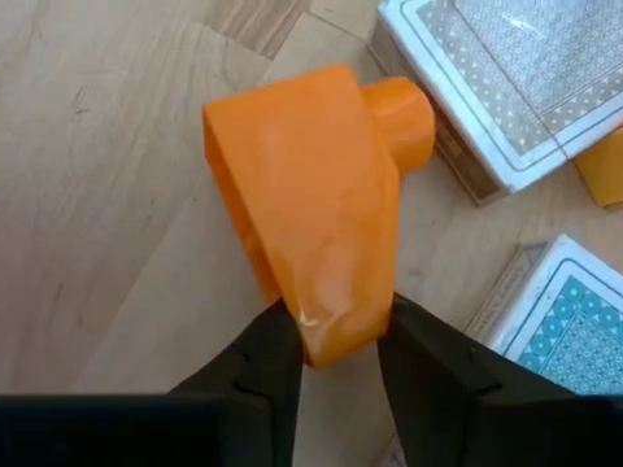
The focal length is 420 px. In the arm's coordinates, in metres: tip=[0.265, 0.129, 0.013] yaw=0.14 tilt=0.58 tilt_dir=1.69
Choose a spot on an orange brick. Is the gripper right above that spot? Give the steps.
Orange brick: pixel (309, 208)
Where the gripper would land: (337, 308)
Error right in the picture ≈ -0.008 m
Error up in the picture ≈ 0.021 m
Picture right, in the arm's axes = (cos(yaw), sin(yaw)) = (cos(0.14), sin(0.14)) = (0.990, 0.140)
Picture up, in the arm's axes = (-sin(yaw), cos(yaw)) = (-0.140, 0.990)
Move = error right · picture right + error up · picture up = -0.008 · (0.990, 0.140) + 0.021 · (-0.140, 0.990) = (-0.011, 0.020) m
Goal = tip + move = (0.265, 0.129) + (-0.011, 0.020) = (0.254, 0.149) m
Distance to move = √((-0.011)² + 0.020²) = 0.023 m
Lined up (within 0.02 m)? 0.023 ≥ 0.02, so no
